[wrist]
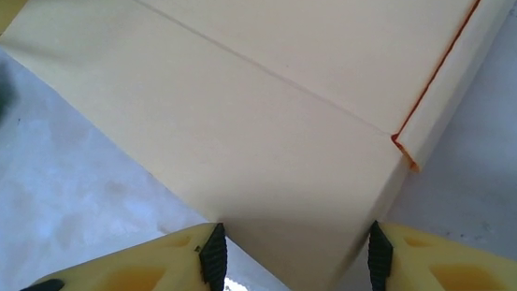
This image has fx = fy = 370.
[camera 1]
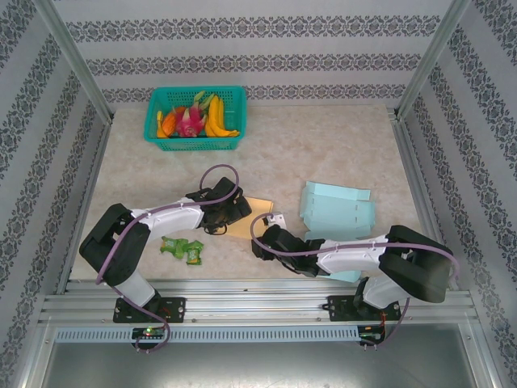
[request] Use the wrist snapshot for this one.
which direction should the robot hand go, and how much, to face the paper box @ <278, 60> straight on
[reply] 0.006 m left; 0.039 m up
